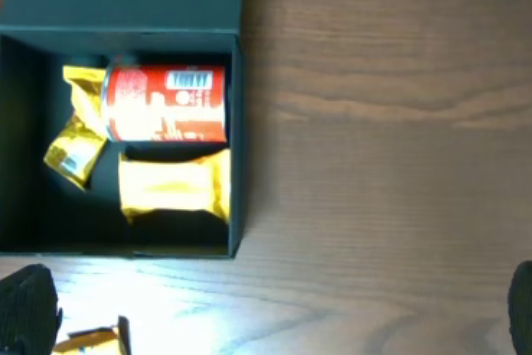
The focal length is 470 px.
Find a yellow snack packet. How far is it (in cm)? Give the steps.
Location: (185, 186)
Endpoints: (120, 186), (229, 186)
Span in the image = 229 - 120 = 109 px
Physical span ≈ 9.8 cm
Distance from the camera = focal length * physical span / span in the image = 470 * 9.8 / 109 = 42.3 cm
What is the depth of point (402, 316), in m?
0.439
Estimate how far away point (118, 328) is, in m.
0.438
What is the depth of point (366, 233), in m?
0.445
